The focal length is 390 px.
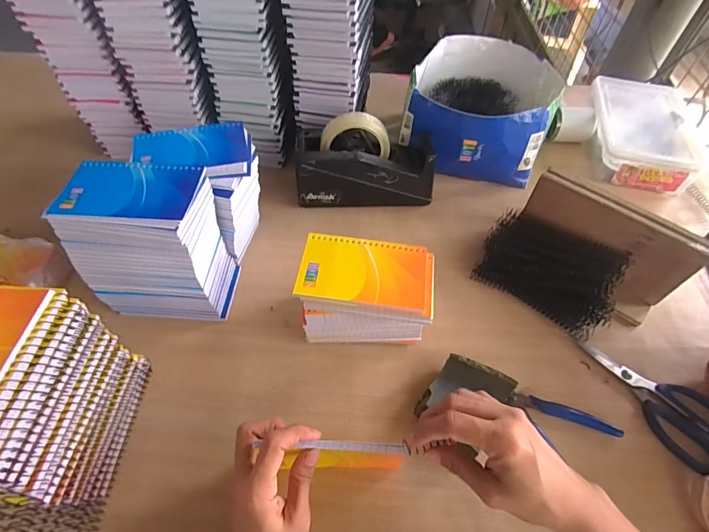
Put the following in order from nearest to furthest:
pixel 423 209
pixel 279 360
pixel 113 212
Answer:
pixel 113 212, pixel 279 360, pixel 423 209

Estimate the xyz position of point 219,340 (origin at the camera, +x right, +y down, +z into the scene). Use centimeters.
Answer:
(-16.6, 9.2, 48.1)

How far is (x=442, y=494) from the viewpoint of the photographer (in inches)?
15.13

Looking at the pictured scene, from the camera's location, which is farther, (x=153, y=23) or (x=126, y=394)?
(x=153, y=23)

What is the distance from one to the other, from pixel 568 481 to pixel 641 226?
0.328 meters

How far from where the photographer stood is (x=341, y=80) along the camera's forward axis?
0.558m

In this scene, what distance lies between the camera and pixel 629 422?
436 millimetres

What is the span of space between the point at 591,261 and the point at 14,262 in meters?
0.737

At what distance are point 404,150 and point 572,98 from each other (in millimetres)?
456

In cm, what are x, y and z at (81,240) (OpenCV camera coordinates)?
(-28.7, -2.6, 41.0)

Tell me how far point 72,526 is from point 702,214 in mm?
937

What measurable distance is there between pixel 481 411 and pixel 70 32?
28.96 inches

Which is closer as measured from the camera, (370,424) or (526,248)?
(370,424)

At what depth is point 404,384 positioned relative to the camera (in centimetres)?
45.3

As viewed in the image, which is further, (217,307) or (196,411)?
(217,307)

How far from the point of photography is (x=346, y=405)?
0.435m

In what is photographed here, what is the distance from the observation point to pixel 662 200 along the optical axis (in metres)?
0.680

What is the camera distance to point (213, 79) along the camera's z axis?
0.568 m

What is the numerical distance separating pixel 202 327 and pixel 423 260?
0.286m

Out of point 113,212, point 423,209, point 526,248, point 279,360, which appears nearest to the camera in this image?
point 113,212

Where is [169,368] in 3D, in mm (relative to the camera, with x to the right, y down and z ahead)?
(-214, 119, 452)

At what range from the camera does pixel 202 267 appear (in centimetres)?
44.0

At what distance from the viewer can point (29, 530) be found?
0.290 m
